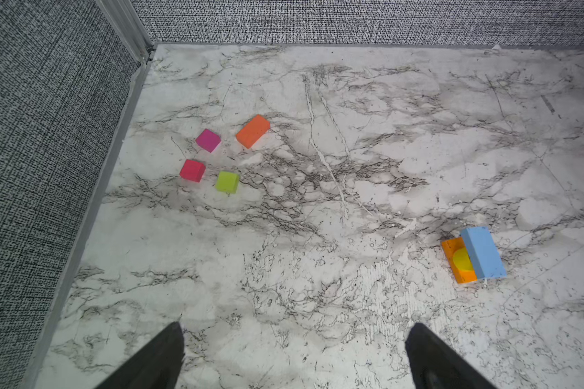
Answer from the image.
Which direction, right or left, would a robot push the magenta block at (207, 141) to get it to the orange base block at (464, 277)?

right

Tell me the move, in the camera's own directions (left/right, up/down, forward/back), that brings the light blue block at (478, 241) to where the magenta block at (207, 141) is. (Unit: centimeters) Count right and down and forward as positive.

(-38.8, -14.9, 11.5)

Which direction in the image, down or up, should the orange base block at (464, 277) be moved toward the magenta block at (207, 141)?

up

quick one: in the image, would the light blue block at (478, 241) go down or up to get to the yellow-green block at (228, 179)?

up

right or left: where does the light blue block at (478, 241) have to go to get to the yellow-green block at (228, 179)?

left

